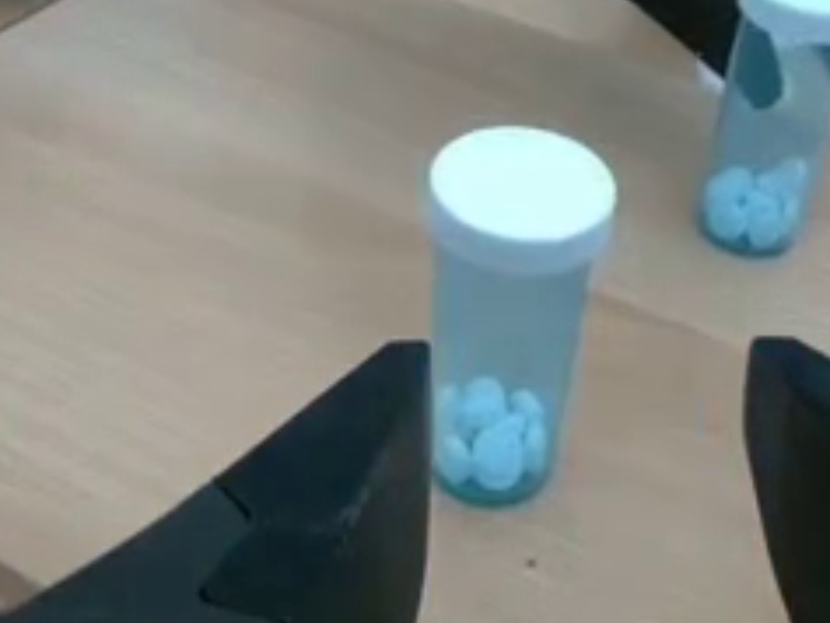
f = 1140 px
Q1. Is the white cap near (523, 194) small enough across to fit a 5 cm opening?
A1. Yep.

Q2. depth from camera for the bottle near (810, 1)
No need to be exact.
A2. 21 cm.

